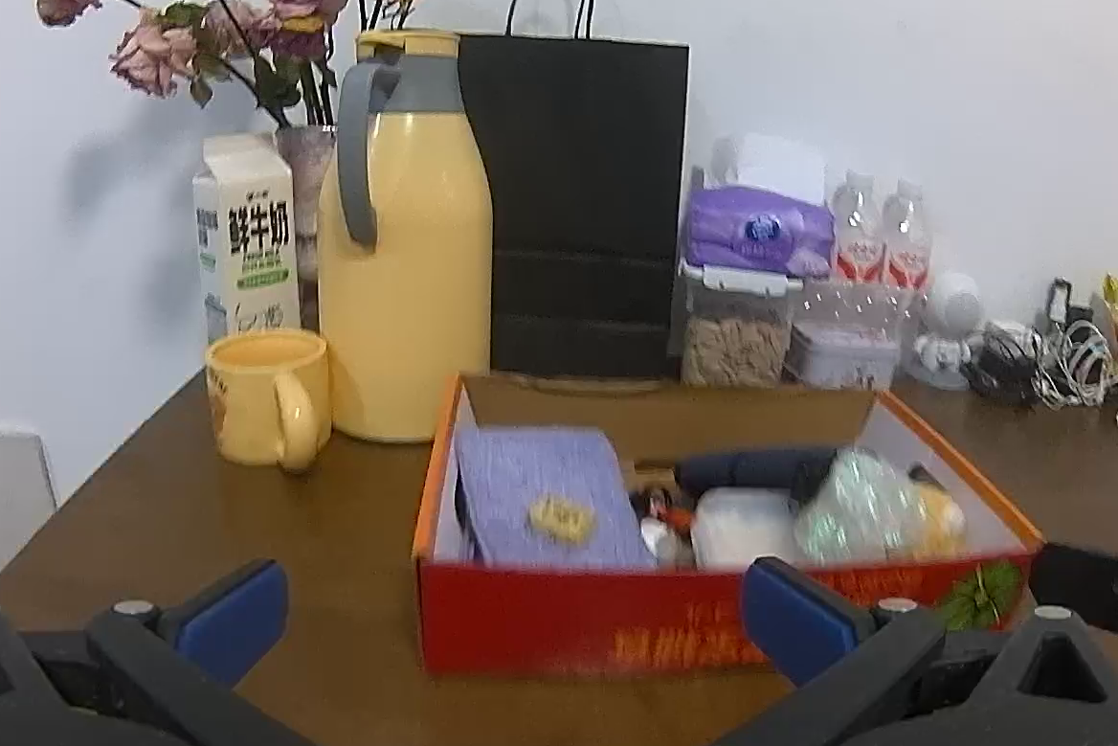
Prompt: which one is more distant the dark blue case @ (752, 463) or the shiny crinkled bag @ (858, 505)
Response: the dark blue case

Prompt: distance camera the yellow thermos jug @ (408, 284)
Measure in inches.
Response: about 20.3 in

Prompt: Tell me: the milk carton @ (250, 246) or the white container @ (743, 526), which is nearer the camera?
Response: the white container

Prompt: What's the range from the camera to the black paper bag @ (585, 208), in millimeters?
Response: about 638 mm

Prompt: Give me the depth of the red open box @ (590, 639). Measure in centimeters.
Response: about 30.9 cm

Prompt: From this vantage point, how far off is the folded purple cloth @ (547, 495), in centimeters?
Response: about 39.7 cm

